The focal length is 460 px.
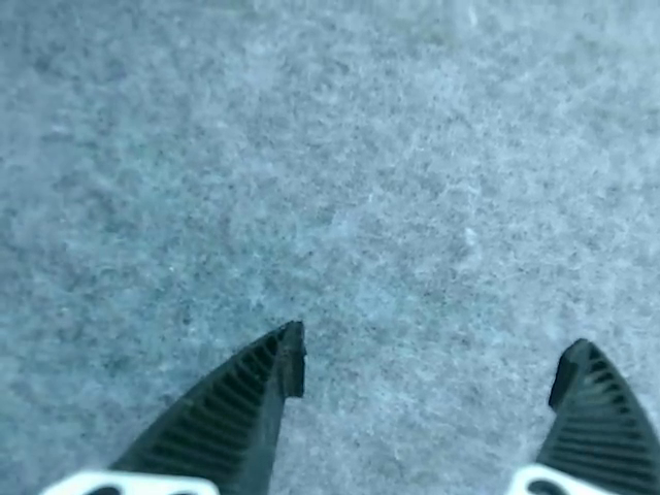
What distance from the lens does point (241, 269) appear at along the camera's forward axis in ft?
0.421

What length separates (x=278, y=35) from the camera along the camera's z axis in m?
0.137

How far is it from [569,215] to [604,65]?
2.02 inches

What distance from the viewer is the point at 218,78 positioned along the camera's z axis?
0.133m

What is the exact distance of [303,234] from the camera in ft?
0.430

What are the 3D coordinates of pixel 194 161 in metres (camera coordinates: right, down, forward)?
(-0.041, -0.024, 0.130)

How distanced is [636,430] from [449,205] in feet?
0.238

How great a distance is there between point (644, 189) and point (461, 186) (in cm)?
6.0

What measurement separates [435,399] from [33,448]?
0.107 meters

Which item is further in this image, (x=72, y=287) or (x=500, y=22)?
(x=500, y=22)

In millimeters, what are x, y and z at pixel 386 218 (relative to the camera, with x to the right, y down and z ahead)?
(13, -9, 134)

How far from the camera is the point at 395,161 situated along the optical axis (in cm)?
13.6

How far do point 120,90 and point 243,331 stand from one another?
7.5 cm

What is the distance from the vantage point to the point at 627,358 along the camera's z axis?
5.51 inches

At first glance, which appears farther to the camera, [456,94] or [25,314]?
[456,94]

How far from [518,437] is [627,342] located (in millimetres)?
44

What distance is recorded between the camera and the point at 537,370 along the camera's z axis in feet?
0.448

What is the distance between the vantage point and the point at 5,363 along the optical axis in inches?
4.70

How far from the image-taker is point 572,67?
148 millimetres

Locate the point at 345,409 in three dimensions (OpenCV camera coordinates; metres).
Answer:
(0.001, 0.045, 0.129)
